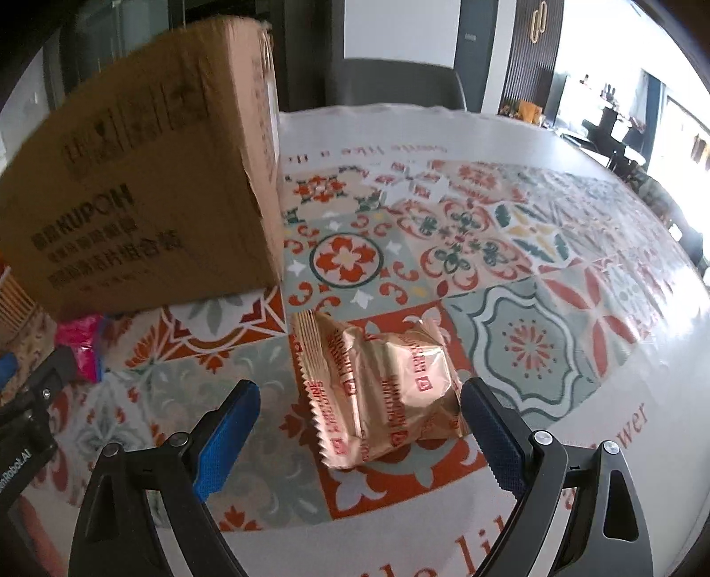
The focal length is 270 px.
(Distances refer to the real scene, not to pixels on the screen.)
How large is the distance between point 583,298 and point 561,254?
51 millimetres

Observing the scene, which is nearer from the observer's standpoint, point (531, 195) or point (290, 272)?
point (290, 272)

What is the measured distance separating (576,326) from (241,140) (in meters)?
0.233

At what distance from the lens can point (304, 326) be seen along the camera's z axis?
11.4 centimetres

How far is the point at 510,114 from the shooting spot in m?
1.774

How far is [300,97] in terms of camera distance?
115.3 centimetres

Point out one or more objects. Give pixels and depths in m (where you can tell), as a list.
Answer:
- gold foil packet (385,382): 0.101 m
- box (146,200): 0.090 m
- grey chair (400,84): 0.489 m
- pink packet (80,346)
- patterned tablecloth (533,248): 0.201 m

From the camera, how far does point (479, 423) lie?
0.090m

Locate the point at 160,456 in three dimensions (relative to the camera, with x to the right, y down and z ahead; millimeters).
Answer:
(-58, 44, 55)

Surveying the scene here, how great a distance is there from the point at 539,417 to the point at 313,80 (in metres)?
1.620

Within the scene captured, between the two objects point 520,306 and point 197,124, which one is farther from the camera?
point 520,306

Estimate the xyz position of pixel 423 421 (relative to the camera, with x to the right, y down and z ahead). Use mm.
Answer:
(26, 47, 101)

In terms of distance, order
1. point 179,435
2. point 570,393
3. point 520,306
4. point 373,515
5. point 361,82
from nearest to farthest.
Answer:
point 179,435, point 373,515, point 570,393, point 520,306, point 361,82

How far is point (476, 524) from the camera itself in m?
0.090

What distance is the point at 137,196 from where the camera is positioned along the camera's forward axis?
87 millimetres

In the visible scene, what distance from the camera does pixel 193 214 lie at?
105 mm

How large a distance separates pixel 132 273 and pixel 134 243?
0.026 meters

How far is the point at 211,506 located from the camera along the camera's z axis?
9.1 cm
